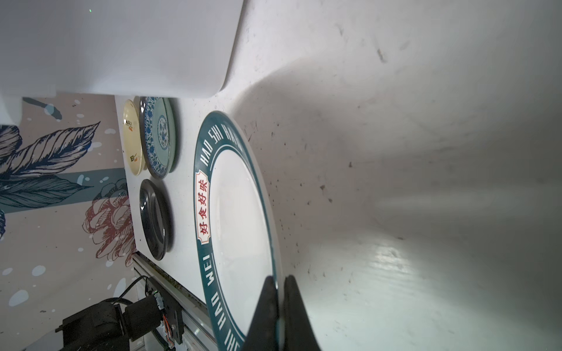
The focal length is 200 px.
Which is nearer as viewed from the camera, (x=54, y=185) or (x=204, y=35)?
(x=204, y=35)

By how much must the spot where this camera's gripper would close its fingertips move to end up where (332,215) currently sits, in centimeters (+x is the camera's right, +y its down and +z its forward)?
(3.7, -2.3, 4.1)

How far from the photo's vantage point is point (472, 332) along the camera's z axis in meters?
0.093

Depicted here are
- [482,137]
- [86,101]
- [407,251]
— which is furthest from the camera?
[86,101]

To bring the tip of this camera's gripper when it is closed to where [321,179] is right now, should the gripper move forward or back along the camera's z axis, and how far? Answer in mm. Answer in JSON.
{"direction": "forward", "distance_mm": 43}

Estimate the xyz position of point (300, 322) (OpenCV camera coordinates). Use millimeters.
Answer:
(7, 47, 66)

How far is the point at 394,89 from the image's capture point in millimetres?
102

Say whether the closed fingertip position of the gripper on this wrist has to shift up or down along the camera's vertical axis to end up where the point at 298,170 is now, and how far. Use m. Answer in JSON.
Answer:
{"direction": "up", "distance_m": 0.052}

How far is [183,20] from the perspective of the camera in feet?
0.446

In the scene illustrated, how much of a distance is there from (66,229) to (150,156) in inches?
17.81

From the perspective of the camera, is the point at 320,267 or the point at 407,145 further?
the point at 320,267

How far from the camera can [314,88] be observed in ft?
0.431

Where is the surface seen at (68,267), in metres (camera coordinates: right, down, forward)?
(-0.599, 0.251, 0.559)

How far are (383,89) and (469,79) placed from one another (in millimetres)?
33

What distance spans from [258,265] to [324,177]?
8.2 cm

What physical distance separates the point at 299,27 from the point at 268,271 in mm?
159

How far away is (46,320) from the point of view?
0.524 metres

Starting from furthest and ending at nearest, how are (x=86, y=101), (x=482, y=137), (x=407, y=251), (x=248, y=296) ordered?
(x=86, y=101) → (x=248, y=296) → (x=407, y=251) → (x=482, y=137)

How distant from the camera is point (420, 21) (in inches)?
3.61

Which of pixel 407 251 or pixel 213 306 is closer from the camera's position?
pixel 407 251

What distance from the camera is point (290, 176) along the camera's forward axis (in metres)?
0.156

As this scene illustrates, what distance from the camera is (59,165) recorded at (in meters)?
0.558

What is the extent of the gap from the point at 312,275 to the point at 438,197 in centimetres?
10.1

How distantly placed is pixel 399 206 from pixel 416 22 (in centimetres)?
8.5

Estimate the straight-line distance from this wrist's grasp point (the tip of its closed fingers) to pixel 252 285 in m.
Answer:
0.076

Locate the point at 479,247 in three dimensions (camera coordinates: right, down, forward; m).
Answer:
(0.089, 0.031, 0.088)

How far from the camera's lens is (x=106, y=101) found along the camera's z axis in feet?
2.092
